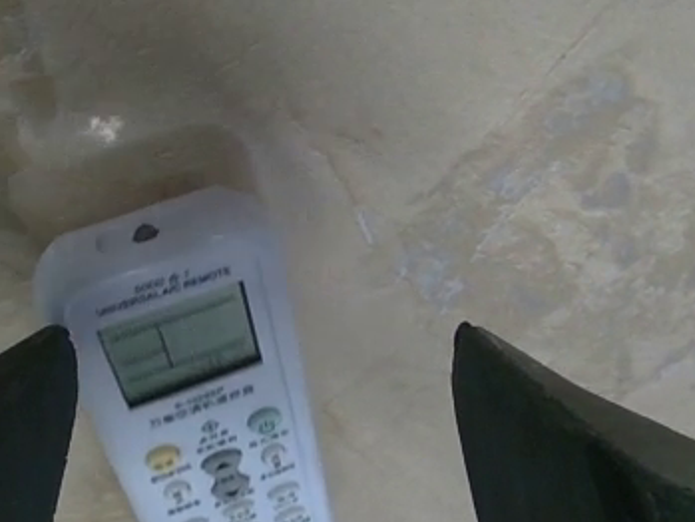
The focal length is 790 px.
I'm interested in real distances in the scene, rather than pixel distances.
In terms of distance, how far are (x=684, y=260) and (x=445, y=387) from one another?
3.29 inches

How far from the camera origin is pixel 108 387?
0.519ft

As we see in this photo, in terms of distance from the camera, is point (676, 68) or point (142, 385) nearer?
point (142, 385)

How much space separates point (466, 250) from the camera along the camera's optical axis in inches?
8.26

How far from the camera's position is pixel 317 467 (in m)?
0.203

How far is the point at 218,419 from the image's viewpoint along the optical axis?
0.576 ft

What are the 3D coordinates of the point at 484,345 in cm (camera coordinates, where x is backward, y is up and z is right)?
(-13.3, -1.4, 2.2)

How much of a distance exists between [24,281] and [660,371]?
220mm

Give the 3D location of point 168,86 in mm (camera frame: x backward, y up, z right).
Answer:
(-149, 34, -35)

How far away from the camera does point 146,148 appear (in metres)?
0.155

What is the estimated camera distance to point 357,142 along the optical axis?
0.175 metres

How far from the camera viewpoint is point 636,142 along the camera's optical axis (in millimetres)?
210

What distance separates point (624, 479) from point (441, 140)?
0.113m

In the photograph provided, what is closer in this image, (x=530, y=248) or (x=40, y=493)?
(x=40, y=493)

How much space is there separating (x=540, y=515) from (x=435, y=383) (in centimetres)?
13.5

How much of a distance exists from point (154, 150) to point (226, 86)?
1.9cm

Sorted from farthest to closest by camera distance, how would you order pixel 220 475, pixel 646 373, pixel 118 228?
pixel 646 373, pixel 220 475, pixel 118 228

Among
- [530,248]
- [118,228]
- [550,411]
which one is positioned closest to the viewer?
[550,411]

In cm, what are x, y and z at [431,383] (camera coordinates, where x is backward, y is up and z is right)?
(-23.9, -3.6, 2.4)

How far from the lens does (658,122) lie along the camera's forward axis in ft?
0.686

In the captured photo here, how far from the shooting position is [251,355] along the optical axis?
169 millimetres

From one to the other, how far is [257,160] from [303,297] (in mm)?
43
